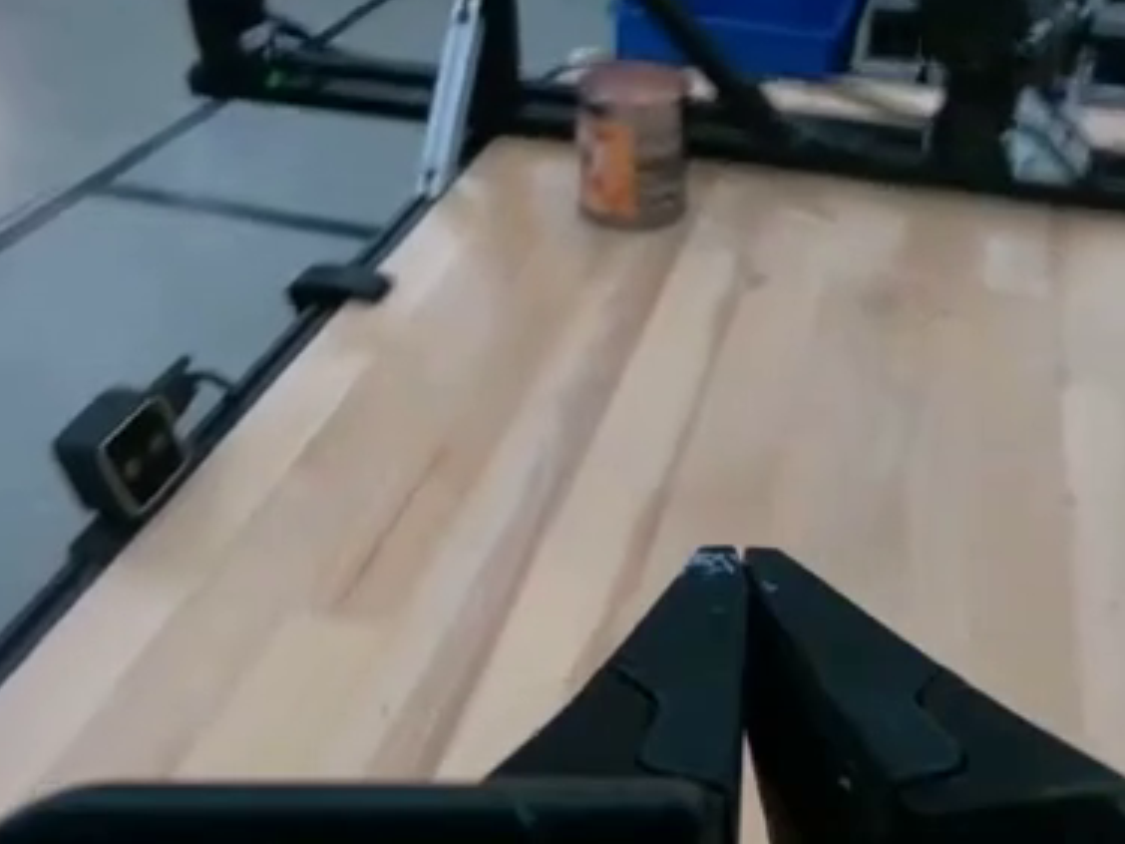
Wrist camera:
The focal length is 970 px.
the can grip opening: 6.9 centimeters
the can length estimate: 10.8 centimeters
